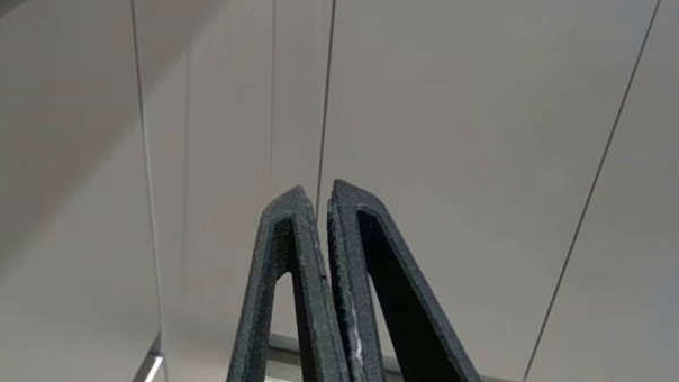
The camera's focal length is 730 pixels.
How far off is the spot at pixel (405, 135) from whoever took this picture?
34.7 inches
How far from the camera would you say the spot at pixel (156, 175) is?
20.0 inches
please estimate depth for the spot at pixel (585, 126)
33.0 inches
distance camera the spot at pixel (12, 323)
13.4 inches
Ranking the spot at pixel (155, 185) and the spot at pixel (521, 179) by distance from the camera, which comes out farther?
The spot at pixel (521, 179)
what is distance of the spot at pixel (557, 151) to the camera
33.9 inches
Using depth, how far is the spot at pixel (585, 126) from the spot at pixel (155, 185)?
20.3 inches
